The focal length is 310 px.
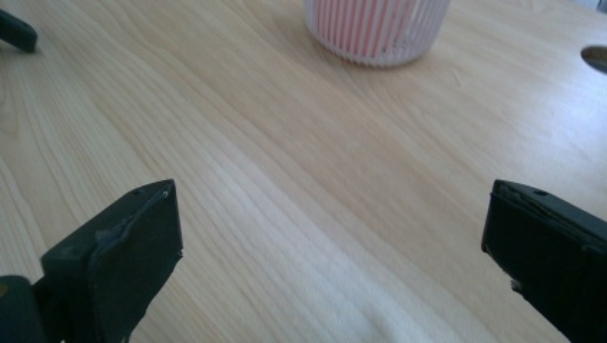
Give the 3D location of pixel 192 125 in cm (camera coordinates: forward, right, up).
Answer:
(22.4, -8.0, 3.3)

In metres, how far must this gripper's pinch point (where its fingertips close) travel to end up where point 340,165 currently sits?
0.09

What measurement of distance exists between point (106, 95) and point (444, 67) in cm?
27.8

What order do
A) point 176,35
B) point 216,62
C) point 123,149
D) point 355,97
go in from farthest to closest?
1. point 176,35
2. point 216,62
3. point 355,97
4. point 123,149

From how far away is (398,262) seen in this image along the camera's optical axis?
0.17 metres

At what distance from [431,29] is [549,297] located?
0.726 ft

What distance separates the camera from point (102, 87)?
248mm

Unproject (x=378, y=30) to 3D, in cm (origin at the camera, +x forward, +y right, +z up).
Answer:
(22.8, 5.6, 10.3)

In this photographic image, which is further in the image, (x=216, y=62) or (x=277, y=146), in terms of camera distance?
(x=216, y=62)

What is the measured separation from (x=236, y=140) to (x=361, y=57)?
0.403 feet

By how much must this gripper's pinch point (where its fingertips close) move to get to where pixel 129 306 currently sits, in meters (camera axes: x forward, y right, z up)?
(-0.048, -0.045, -0.022)

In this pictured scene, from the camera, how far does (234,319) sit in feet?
0.49

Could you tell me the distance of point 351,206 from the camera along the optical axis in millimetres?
187

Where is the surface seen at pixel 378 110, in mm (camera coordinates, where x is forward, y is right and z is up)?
(234, 57, 45)

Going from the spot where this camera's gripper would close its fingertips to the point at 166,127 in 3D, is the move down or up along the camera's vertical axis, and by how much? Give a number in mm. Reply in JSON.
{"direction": "up", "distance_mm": 38}

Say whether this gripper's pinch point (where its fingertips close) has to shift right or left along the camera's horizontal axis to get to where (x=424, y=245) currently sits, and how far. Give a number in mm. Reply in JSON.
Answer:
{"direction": "right", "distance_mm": 59}

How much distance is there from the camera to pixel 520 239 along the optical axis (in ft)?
0.25

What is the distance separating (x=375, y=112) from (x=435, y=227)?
0.318ft

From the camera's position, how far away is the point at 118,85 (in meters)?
0.25

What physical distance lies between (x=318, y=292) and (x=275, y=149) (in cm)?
9.7

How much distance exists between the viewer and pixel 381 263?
0.17 metres

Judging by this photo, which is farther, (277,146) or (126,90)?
(126,90)

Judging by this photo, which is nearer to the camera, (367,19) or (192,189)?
(192,189)

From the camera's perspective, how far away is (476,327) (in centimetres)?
14.9

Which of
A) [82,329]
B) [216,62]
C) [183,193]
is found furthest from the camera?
[216,62]

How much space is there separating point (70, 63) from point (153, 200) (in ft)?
0.89

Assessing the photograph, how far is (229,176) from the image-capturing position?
7.83 inches
